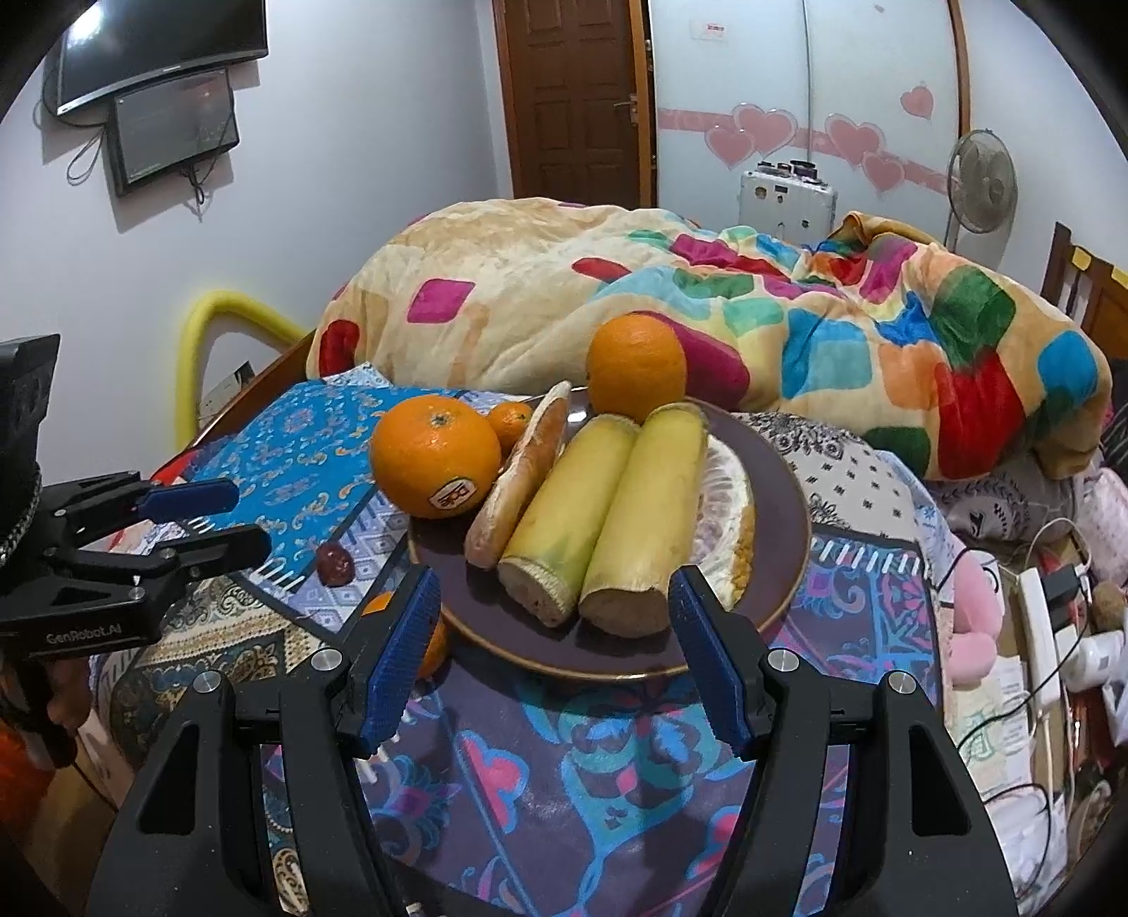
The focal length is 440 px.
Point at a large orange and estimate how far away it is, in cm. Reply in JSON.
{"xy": [432, 450], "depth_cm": 17.9}
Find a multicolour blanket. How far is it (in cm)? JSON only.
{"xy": [883, 336], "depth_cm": 42.1}
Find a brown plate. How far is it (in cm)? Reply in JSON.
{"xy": [476, 603], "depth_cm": 17.0}
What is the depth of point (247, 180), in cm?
87.0
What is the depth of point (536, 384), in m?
0.463
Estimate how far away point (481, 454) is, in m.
0.189
